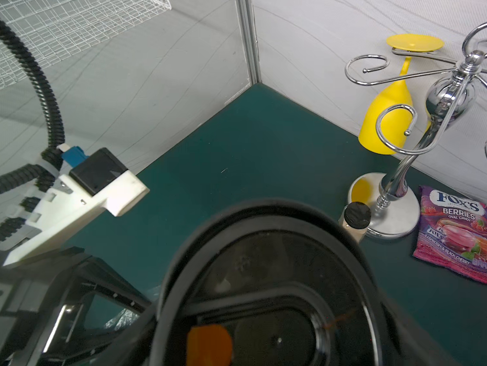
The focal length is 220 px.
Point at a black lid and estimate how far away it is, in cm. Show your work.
Position in the image: (356, 214)
Opposite edges: (353, 228), (361, 202)
Size in the image = sqrt((361 - 353)^2 + (228 - 202)^2) = 27 px
True size ≈ 4.4 cm
Depth = focal length * true size / size in the image = 220 * 4.4 / 27 = 35.9 cm
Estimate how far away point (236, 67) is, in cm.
69.4
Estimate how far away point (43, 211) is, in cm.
15.4
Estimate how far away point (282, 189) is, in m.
0.53
